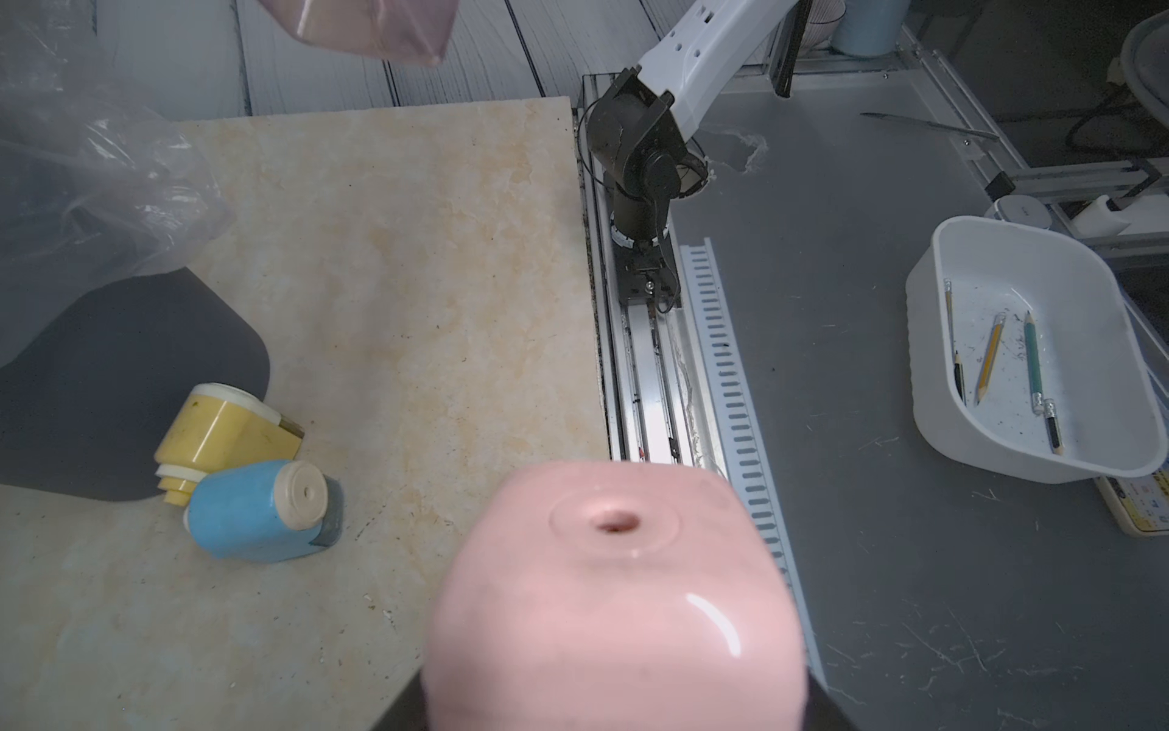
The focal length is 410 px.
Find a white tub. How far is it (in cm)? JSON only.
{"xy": [1012, 267], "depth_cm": 43.6}
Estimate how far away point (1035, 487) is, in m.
0.365
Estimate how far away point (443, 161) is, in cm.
54.7
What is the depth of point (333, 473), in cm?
37.0
